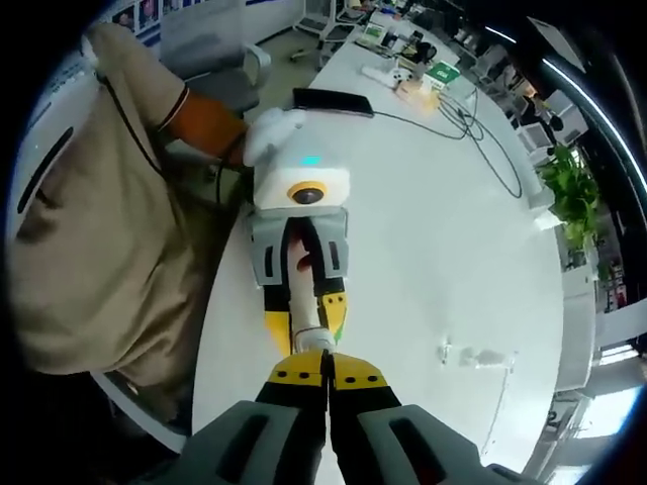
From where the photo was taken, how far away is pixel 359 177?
1.028 ft

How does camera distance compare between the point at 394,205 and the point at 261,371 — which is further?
the point at 394,205

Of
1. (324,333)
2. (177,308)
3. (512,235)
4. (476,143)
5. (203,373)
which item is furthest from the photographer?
(476,143)

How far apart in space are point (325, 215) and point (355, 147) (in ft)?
0.68

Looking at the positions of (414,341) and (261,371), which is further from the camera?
(414,341)

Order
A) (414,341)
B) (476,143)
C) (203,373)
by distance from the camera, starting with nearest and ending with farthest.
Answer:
(203,373) < (414,341) < (476,143)

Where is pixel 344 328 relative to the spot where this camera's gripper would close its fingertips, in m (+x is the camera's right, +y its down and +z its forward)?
(0.002, 0.038, 0.114)

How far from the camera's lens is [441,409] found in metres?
0.24

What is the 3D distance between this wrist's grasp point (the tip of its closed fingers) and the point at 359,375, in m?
0.05

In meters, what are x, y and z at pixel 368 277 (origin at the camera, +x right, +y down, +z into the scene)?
(0.045, 0.035, 0.270)

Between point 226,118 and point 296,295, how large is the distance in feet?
0.90

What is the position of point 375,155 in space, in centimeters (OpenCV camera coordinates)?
(7.3, -16.3, 33.9)

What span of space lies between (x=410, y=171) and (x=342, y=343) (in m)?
0.31

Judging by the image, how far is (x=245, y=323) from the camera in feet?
0.70

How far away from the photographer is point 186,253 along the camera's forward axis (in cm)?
22.5

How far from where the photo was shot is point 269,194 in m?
0.14

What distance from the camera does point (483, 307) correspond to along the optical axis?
1.045 ft

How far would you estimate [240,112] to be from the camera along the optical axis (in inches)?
28.14

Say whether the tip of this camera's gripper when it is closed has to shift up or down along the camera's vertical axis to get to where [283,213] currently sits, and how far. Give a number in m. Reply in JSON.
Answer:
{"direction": "up", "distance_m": 0.085}

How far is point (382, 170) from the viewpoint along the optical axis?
333 mm

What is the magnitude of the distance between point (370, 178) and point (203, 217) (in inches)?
10.30

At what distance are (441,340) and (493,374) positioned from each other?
201 mm

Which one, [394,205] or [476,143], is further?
[476,143]

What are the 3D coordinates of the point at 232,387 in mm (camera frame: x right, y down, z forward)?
(-113, 154, 184)

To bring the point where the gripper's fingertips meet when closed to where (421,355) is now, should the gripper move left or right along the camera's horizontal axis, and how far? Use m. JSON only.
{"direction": "right", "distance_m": 0.113}

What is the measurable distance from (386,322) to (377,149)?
0.941ft

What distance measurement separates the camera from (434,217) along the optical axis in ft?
1.10
